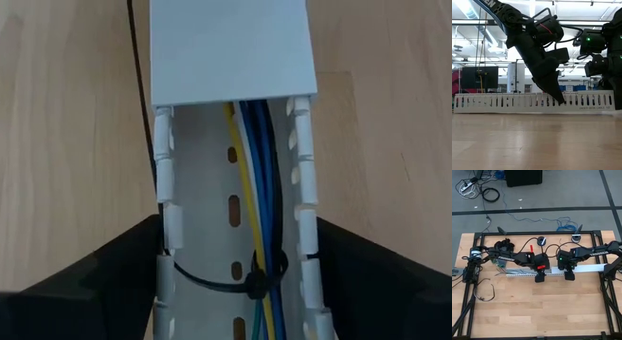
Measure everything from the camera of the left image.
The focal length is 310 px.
The arm brings its fingertips to the black ziptie at (259, 283) by translating the gripper 0.7 centimeters to the right, 1.8 centimeters down and 0.8 centimeters back.
